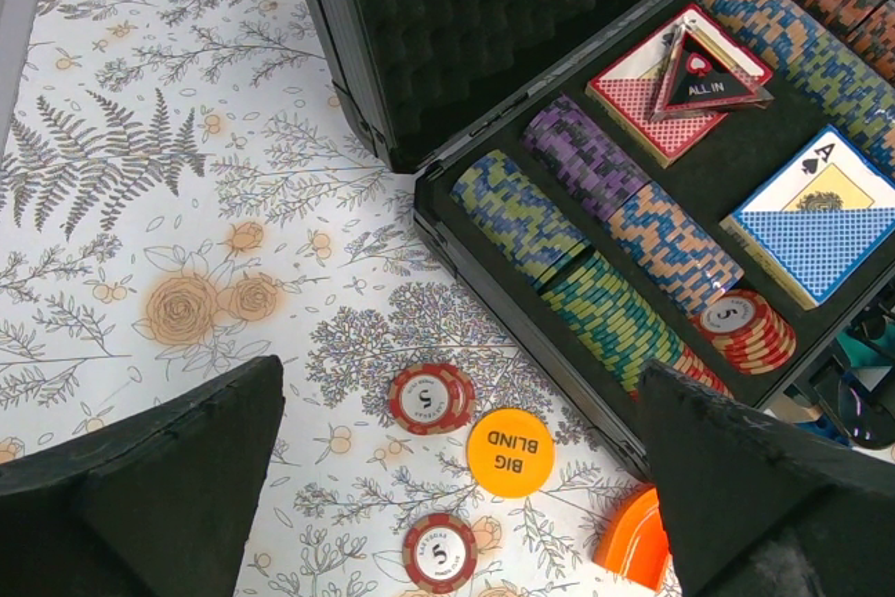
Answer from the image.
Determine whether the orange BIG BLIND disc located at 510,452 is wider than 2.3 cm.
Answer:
Yes.
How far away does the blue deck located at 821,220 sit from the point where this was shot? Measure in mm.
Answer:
About 317 mm.
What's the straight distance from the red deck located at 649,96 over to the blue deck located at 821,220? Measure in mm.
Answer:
About 115 mm.
